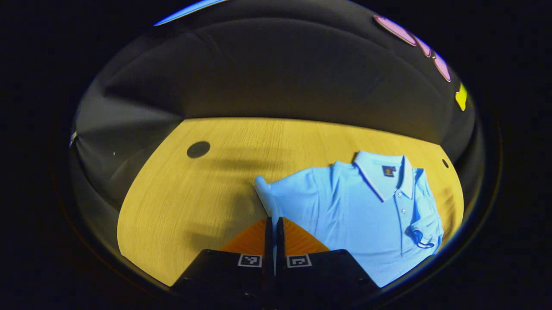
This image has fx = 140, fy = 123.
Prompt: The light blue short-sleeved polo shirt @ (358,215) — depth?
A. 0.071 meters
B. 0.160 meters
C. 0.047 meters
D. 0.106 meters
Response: B. 0.160 meters

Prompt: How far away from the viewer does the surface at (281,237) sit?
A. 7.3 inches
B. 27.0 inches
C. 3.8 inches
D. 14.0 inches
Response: C. 3.8 inches

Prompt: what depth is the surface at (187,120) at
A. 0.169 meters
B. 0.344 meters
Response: B. 0.344 meters

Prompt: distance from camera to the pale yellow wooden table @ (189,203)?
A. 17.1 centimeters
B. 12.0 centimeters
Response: A. 17.1 centimeters

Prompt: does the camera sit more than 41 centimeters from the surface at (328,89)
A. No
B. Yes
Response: A. No

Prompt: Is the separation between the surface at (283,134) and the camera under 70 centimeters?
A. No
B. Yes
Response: B. Yes

